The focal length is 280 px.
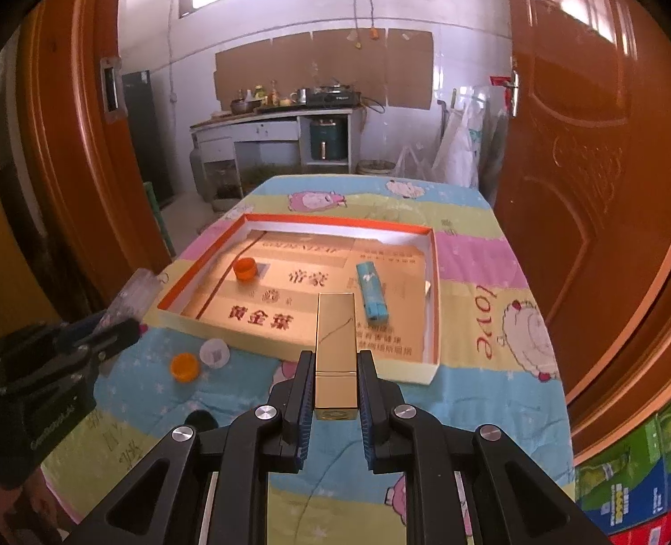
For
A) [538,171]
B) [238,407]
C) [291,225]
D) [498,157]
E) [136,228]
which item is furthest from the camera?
[498,157]

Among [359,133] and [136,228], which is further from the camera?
[359,133]

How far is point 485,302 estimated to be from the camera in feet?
0.972

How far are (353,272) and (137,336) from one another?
0.251 m

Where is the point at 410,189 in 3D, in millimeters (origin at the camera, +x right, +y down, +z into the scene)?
(166, -187, 582)

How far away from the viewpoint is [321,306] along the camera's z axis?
0.130 metres

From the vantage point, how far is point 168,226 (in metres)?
2.000

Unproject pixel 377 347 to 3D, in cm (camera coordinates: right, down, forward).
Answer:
(4.0, 7.2, 25.5)

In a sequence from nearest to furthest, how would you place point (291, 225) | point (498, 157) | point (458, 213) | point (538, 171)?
point (291, 225) < point (458, 213) < point (538, 171) < point (498, 157)

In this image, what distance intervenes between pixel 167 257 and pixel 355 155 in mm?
1663

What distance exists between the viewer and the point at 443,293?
1.025ft

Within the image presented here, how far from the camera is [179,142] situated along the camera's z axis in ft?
7.493

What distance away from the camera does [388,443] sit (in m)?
0.064

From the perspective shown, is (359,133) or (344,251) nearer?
(344,251)

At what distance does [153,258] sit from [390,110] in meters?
1.978

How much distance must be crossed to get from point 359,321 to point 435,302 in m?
0.080

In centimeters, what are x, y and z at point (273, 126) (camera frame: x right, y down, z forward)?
(-39.7, -95.0, 157.8)

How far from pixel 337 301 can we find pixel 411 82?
214.8 cm

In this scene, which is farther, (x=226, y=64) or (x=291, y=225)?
(x=226, y=64)

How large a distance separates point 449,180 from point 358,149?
804 mm

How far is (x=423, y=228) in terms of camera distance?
0.372m

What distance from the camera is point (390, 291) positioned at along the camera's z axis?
31.1 centimetres

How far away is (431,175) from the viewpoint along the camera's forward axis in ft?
4.781
